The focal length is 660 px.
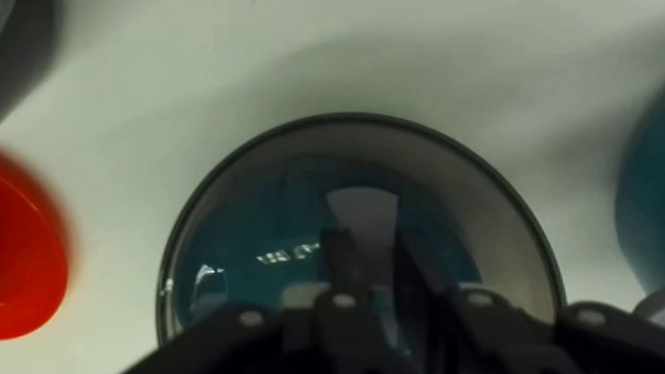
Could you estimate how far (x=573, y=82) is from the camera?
23.2cm

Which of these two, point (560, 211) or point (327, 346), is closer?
point (327, 346)

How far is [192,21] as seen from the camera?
225mm

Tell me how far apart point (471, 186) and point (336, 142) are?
1.61 inches

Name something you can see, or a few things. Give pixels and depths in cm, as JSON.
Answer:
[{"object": "red dish", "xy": [26, 255], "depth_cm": 26.4}]

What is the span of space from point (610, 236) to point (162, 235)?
0.171 metres

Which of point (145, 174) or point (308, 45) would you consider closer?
point (308, 45)

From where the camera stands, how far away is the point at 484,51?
228 millimetres

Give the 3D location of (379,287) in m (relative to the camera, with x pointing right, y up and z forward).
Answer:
(0.011, -0.025, 0.168)

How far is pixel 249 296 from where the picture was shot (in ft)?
0.590

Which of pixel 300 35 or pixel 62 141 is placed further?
pixel 62 141

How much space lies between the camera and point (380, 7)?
0.726ft

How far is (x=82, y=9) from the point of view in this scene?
22.4 cm

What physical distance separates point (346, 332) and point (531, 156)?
150 millimetres

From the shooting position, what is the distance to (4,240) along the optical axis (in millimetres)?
261

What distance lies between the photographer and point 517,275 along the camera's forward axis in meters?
0.188

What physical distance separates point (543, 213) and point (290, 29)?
0.115 meters

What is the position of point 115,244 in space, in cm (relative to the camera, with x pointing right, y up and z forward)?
(-9.1, -2.4, 27.0)
